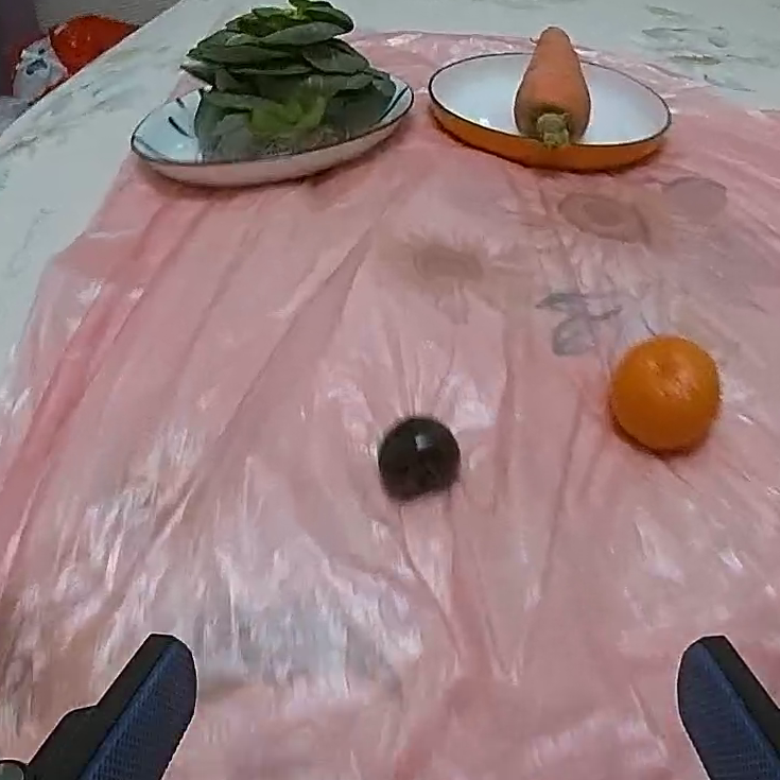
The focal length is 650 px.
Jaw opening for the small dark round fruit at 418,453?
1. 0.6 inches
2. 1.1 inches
2
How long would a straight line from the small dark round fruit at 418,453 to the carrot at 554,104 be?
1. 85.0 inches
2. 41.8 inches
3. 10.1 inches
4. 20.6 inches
3
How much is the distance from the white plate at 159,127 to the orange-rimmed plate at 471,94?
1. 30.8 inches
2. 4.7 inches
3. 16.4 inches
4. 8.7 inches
4
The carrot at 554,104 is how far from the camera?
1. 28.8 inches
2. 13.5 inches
2
